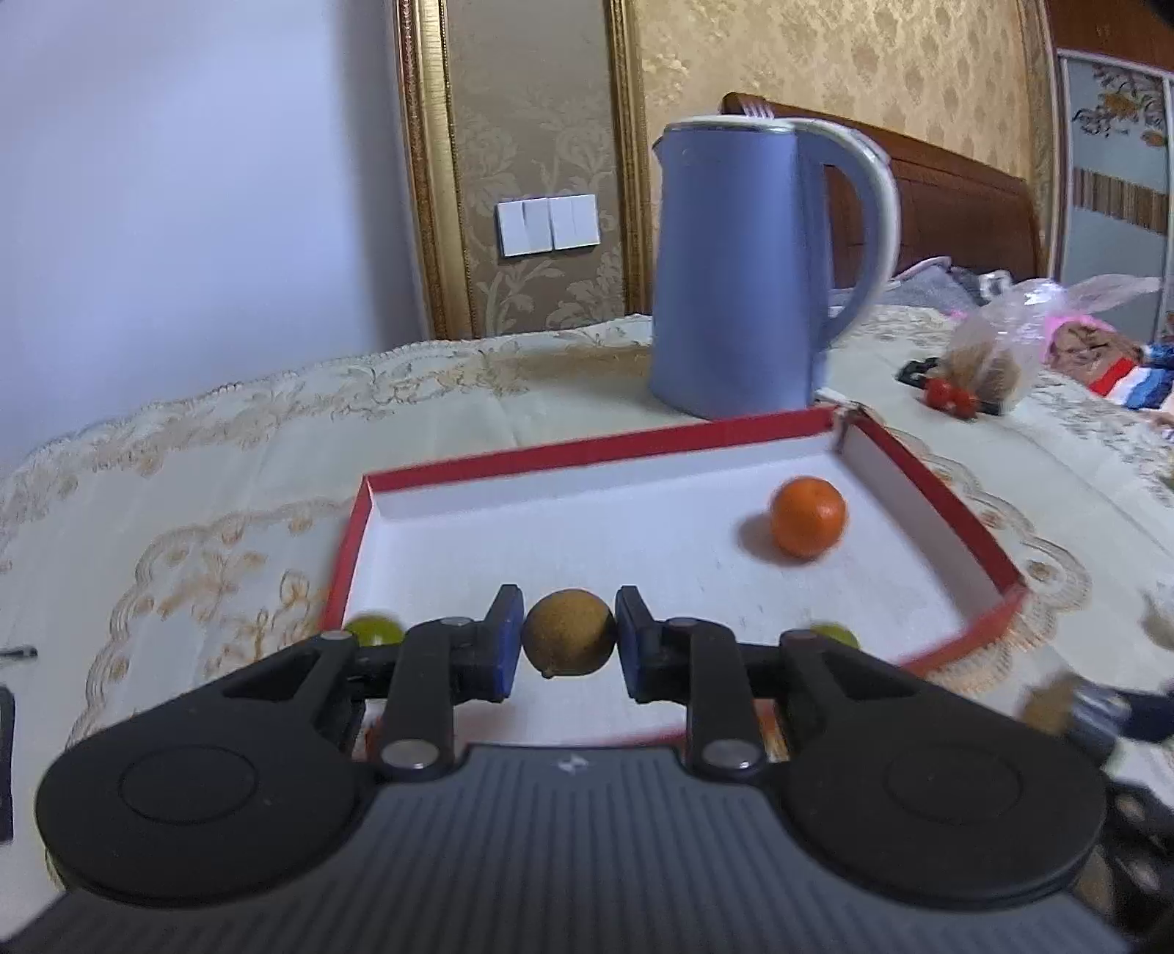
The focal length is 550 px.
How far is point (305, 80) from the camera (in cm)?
63.3
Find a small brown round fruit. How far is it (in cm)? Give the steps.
Location: (569, 632)
Edges: (565, 589), (572, 676)
Size in pixels = sqrt((572 - 565)**2 + (676 - 589)**2) = 87 px
Actual size ~ 2.2 cm
Depth = focal length * actual size / size in pixels = 550 * 2.2 / 87 = 13.9 cm
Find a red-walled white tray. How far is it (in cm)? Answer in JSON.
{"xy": [557, 450], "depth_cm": 32.0}
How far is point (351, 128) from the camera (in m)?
0.70
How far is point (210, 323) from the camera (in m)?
0.74
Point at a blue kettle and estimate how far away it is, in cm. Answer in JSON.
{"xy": [742, 265], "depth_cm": 35.2}
